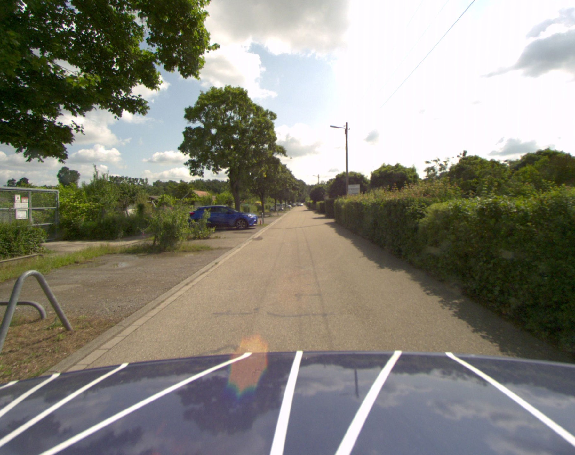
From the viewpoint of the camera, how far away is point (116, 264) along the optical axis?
29.9 ft

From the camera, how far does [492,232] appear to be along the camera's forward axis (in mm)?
4082

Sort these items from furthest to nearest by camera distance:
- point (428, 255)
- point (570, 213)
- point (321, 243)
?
point (321, 243) → point (428, 255) → point (570, 213)

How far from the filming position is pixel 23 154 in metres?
4.04

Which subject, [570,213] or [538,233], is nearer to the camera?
[570,213]

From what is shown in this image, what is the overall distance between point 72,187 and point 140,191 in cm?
1599

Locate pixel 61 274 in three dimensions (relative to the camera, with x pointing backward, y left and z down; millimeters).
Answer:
(-8072, 5929, 1197)

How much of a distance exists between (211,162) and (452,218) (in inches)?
617

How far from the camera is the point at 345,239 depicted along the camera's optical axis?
497 inches

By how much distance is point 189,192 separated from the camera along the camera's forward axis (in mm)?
41120

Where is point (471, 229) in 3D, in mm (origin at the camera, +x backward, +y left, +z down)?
(-4712, -3069, 24)

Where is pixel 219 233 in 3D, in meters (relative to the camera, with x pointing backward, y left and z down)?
(-16.81, 3.84, 0.32)

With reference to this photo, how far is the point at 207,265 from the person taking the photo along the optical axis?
8578mm

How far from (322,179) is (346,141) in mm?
38060

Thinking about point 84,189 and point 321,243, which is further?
point 84,189

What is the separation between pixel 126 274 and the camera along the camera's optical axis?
307 inches

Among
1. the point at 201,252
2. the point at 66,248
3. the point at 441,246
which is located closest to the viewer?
the point at 441,246

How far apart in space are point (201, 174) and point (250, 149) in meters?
4.37

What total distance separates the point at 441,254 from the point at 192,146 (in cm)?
1665

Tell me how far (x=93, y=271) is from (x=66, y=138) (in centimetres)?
465

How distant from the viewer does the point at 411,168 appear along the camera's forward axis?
84.1 ft

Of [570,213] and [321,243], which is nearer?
[570,213]

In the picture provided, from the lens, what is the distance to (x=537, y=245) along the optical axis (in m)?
3.33
